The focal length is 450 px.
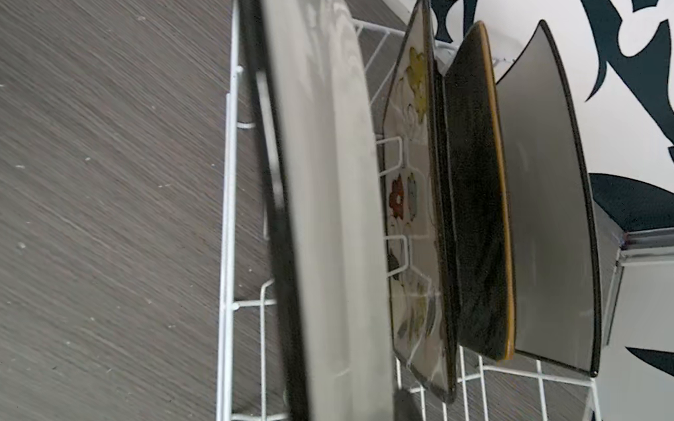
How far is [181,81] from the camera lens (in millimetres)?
392

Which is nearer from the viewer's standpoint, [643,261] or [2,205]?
[2,205]

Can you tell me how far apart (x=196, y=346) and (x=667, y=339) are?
1.914ft

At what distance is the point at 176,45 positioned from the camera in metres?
0.394

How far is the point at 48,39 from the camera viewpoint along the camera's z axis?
13.86 inches

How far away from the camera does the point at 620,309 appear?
25.79 inches

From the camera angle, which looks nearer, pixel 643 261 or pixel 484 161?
pixel 484 161

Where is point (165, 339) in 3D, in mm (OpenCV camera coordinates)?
(-130, 91, 364)

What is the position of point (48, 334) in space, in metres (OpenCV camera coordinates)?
(-0.200, 0.078, 0.334)

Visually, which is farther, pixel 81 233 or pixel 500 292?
pixel 81 233

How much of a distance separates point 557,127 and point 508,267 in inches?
4.06

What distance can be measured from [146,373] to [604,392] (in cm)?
57.8

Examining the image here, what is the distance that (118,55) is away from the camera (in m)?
0.372

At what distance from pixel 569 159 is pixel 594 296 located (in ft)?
0.259

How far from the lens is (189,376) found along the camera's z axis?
1.210ft

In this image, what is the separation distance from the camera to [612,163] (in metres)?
0.580

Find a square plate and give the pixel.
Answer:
(330, 237)

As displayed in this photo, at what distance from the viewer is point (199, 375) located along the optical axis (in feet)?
1.220
